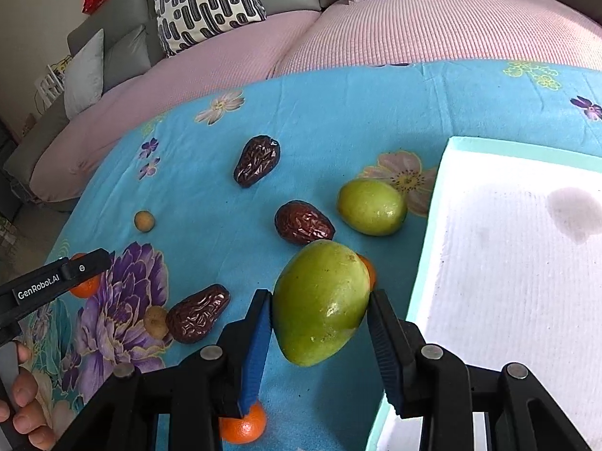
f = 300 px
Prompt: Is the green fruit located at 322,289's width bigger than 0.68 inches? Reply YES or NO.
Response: YES.

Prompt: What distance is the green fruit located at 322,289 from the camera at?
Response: 0.105 metres.

